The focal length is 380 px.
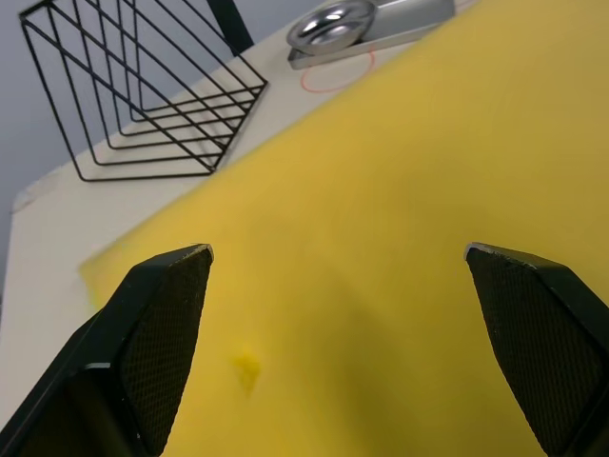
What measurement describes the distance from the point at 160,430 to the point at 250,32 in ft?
2.568

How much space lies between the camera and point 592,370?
0.192 ft

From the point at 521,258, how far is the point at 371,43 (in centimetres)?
42.7

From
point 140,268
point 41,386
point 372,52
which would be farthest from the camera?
point 372,52

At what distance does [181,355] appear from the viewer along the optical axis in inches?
3.11

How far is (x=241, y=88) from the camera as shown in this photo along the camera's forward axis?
522 mm

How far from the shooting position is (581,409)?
0.196 feet

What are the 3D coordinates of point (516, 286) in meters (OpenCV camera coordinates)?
(0.044, 0.012, 0.078)

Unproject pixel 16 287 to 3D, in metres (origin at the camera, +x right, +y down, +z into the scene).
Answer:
(-0.291, 0.060, 0.374)

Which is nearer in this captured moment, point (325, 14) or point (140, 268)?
point (140, 268)

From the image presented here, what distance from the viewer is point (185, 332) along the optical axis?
0.081 metres

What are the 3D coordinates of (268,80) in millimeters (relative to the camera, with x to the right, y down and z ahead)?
(-50, -197, 506)

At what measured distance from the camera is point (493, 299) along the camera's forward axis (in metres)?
0.089

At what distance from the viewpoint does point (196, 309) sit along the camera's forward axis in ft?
0.297

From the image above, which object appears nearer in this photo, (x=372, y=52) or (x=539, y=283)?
(x=539, y=283)

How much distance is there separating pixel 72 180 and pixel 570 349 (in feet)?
1.937

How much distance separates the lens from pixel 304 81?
18.31 inches

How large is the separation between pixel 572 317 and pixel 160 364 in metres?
0.072

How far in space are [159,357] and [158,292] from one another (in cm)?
1.2

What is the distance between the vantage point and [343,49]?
0.470 meters

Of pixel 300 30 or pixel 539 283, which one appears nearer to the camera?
pixel 539 283

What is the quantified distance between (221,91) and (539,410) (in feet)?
1.785

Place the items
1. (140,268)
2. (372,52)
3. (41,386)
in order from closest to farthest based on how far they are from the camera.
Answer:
(41,386) → (140,268) → (372,52)
